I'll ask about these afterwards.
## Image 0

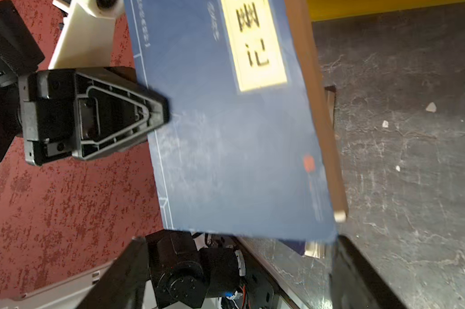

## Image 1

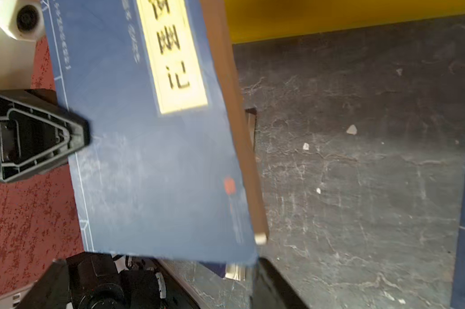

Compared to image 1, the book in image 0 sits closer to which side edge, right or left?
right

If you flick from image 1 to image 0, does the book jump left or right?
right

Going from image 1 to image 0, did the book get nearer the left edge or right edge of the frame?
right edge

